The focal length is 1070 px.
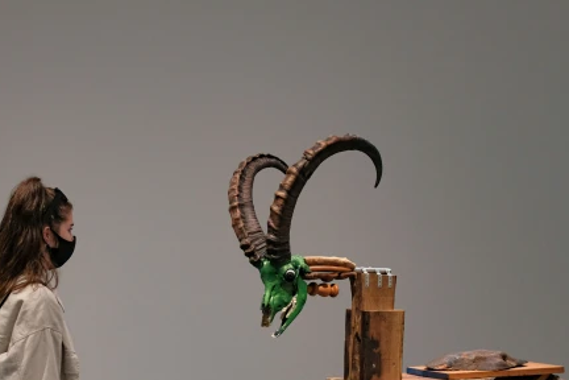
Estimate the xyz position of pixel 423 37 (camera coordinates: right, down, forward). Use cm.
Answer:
(100, -109, 783)

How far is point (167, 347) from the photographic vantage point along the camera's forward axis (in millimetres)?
6597

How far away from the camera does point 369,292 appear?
387 cm

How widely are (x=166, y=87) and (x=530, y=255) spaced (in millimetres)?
3251

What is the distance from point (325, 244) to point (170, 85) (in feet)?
5.04

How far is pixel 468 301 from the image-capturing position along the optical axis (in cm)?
793

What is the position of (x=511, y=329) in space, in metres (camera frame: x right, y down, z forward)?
(1.71, 1.05, 8.13)

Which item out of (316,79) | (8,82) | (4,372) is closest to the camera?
(4,372)

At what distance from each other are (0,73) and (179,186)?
1297mm

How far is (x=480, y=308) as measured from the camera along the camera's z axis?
7982 mm

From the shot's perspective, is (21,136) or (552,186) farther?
(552,186)

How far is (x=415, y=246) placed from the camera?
7700mm

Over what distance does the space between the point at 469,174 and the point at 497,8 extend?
1.29m

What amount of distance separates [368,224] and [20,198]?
4.20 m

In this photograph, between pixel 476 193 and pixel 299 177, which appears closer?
pixel 299 177

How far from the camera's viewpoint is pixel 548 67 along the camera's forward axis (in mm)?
8485

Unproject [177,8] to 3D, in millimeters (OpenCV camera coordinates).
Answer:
(-680, -1142, 6812)

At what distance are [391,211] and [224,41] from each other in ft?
5.61

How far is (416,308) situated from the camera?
7.70 metres

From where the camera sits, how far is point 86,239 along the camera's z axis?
6.35 metres

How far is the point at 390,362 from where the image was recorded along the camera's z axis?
151 inches

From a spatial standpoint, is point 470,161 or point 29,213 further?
point 470,161

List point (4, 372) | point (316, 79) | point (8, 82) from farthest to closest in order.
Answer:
point (316, 79)
point (8, 82)
point (4, 372)
